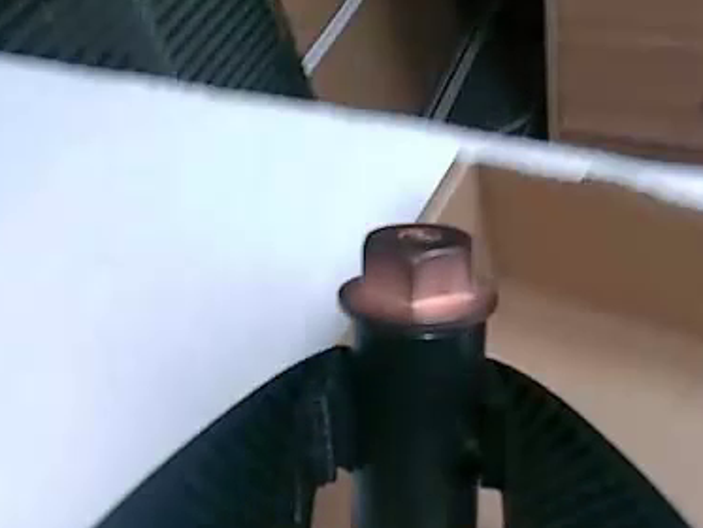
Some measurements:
Q: closer one? the spot at <573, 366> / the spot at <524, 495>
A: The spot at <524, 495> is closest.
Q: When you look at this photo, can you tell me which of the two, the spot at <212, 517> or the spot at <506, 383>, is positioned farther away from the camera that took it?
A: That would be the spot at <506, 383>.
Q: What depth does the camera see the spot at <48, 217> at?
A: It's 313 mm away.
Q: Now find how far the spot at <506, 383> is from the spot at <48, 325>.
A: My estimate is 191 mm.
